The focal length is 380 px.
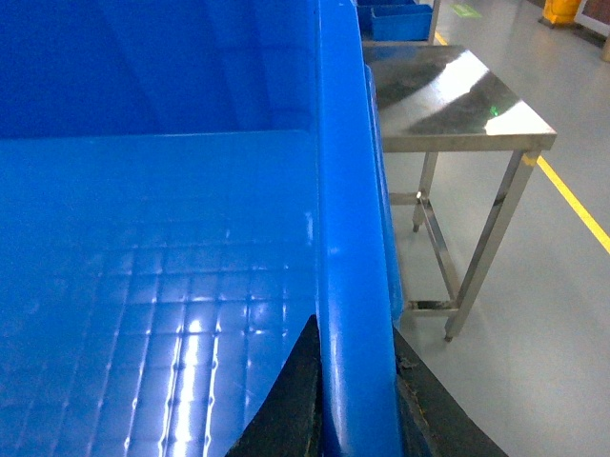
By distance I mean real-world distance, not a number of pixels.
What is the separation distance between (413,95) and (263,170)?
2.396 feet

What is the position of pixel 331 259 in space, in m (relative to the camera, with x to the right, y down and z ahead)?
(0.005, 0.006, 0.091)

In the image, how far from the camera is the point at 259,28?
24.9cm

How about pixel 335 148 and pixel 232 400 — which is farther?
pixel 232 400

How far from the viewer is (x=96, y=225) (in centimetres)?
28.5

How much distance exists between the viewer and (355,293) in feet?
0.28

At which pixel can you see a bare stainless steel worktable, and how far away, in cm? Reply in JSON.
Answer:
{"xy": [448, 100], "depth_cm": 89.9}

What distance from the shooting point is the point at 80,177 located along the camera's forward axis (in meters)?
0.30

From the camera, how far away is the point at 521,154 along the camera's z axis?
0.84 m

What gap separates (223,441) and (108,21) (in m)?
0.27

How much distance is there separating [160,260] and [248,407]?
118 mm

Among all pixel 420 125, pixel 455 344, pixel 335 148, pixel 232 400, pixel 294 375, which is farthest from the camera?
pixel 455 344

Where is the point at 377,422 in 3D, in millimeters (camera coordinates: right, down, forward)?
(12, 34, 70)

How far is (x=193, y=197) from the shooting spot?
292mm

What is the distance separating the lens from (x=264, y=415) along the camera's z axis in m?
0.07

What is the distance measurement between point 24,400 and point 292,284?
0.566 ft

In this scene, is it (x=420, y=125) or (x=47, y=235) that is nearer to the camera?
(x=47, y=235)

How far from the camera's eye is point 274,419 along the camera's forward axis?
0.218 feet
